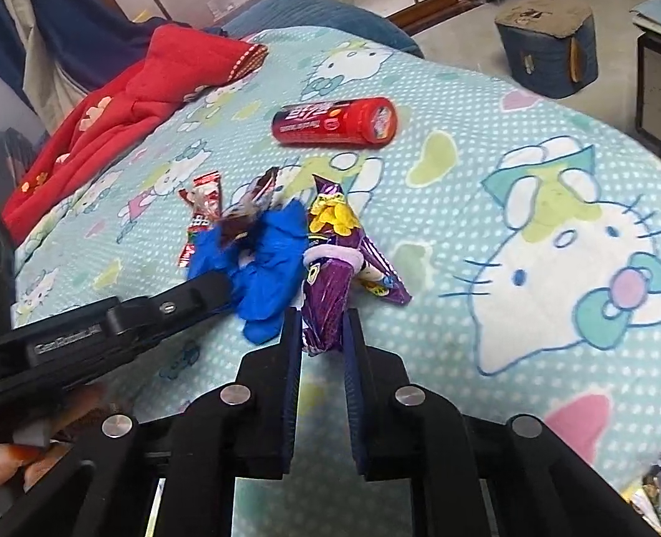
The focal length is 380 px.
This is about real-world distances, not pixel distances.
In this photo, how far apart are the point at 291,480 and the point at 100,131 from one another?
0.562m

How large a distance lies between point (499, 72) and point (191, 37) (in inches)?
44.95

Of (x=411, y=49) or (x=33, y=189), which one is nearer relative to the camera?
(x=33, y=189)

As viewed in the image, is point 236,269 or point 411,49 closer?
point 236,269

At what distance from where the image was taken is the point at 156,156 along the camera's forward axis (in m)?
0.416

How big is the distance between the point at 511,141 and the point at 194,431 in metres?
0.200

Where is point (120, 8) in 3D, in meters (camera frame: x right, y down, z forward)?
(-0.944, -1.135, 1.224)

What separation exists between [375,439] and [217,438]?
31 millimetres

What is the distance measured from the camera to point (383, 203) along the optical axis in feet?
0.683

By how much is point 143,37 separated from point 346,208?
152.3 centimetres

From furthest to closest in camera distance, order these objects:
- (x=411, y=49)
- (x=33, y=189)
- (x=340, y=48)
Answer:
(x=411, y=49), (x=33, y=189), (x=340, y=48)

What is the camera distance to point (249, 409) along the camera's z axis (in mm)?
79

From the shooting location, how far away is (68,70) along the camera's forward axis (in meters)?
0.959

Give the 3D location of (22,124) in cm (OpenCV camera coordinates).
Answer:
(-146.0, -63.4, 127.7)

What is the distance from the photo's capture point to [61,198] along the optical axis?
46.9cm

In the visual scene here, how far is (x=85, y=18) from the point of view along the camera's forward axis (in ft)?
3.282

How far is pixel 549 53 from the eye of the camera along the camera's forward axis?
0.834 m

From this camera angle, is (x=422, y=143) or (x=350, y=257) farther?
(x=422, y=143)

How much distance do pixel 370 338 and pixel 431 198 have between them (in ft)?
0.268

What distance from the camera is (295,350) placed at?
103mm

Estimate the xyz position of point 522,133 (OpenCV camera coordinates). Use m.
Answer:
(0.108, -0.073, 0.186)

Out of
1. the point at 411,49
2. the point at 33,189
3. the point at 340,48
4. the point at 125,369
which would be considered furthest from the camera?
the point at 411,49

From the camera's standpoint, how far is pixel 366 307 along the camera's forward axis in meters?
0.171
